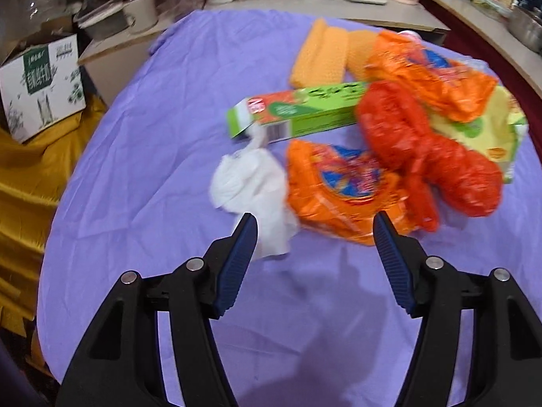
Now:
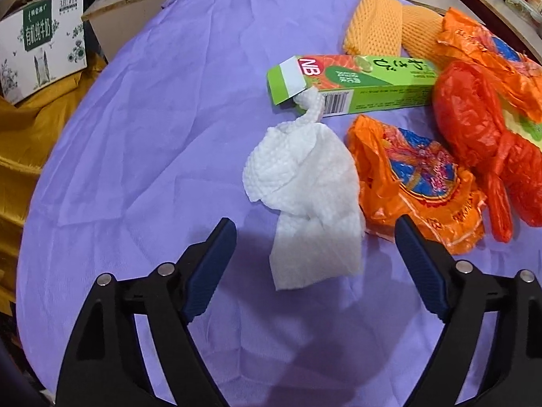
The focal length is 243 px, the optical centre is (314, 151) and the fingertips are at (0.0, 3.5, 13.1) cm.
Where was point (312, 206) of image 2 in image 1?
[255, 207]
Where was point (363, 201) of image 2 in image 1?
[294, 203]
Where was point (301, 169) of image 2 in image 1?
[247, 182]
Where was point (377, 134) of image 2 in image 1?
[307, 152]
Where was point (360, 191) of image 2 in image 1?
[290, 196]
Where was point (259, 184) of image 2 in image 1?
[220, 195]
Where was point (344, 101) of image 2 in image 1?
[284, 129]
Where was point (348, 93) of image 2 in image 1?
[286, 123]
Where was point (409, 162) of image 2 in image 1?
[339, 171]
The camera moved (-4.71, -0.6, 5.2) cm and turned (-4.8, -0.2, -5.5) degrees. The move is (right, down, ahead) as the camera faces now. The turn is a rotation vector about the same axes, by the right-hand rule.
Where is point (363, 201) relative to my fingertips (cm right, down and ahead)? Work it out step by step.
Same point in image 1: (294, 203)
Lens distortion: small
With the camera's turn undone = (294, 203) rotated by (4.8, 0.2, 5.5) degrees = (291, 180)
Disparity in x = 291 - 363 = -72 px
Pixels from centre = 291 - 314 = -23 px
Depth = (focal length × move right - pixels from centre × move ahead) / disparity = (243 × (-4.71) - (-23) × 5.2) / (-72) = (-1144.53 - (-119.6)) / (-72) = -1024.93 / (-72) = 14.2 cm
Right of the camera = (x - centre x) × depth / focal length = (363 - 314) × 14.2 / 243 = 2.9 cm
Down from the camera = (y - centre y) × depth / focal length = (201 - 151) × 14.2 / 243 = 2.9 cm
From the fingertips = (right, down, depth) - fingertips = (2.9, 2.9, 14.2) - (0.0, 3.5, 13.1) = (2.9, -0.6, 1.1) cm
If I closed now, would that point be between the fingertips? maybe
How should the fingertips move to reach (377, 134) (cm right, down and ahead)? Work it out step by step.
Same point in image 1: (307, 152)
Lens distortion: small
With the camera's turn undone = (307, 152) rotated by (4.8, 0.2, 5.5) degrees = (309, 131)
Disparity in x = 309 - 377 = -68 px
Pixels from centre = 309 - 314 = -5 px
Depth = (focal length × move right - pixels from centre × move ahead) / disparity = (243 × (-4.71) - (-5) × 5.2) / (-68) = (-1144.53 - (-26)) / (-68) = -1118.53 / (-68) = 16.4 cm
Right of the camera ≈ 4.4 cm
Down from the camera ≈ -1.2 cm
From the fingertips = (right, down, depth) - fingertips = (4.4, -1.2, 16.4) - (0.0, 3.5, 13.1) = (4.4, -4.7, 3.3) cm
If I closed now, would that point be between the fingertips? no
